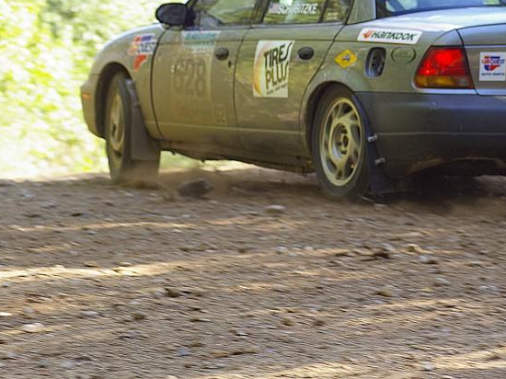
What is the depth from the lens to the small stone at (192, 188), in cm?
1365.6
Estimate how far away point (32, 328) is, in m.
7.368
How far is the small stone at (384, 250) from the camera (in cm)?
946.5
